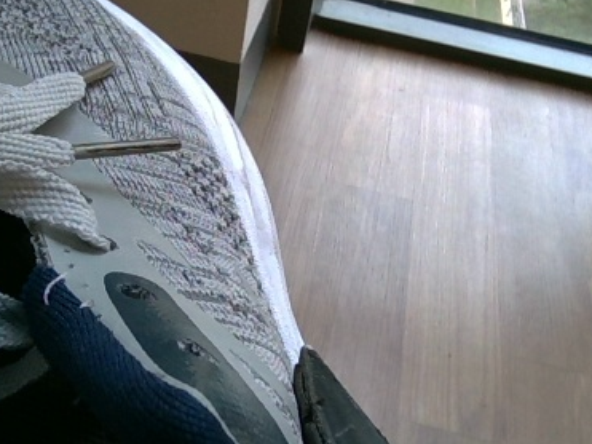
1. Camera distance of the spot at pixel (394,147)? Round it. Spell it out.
ninety-five centimetres
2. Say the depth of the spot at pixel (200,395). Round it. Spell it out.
six centimetres
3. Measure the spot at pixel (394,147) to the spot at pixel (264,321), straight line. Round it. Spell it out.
eighty-eight centimetres
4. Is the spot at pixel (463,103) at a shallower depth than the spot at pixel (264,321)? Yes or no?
no
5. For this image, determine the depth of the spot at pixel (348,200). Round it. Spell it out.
eighty-five centimetres
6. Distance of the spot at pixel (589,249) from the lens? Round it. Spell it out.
eighty-seven centimetres
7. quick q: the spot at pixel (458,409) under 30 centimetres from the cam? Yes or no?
no
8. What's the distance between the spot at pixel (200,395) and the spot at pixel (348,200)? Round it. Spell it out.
seventy-nine centimetres
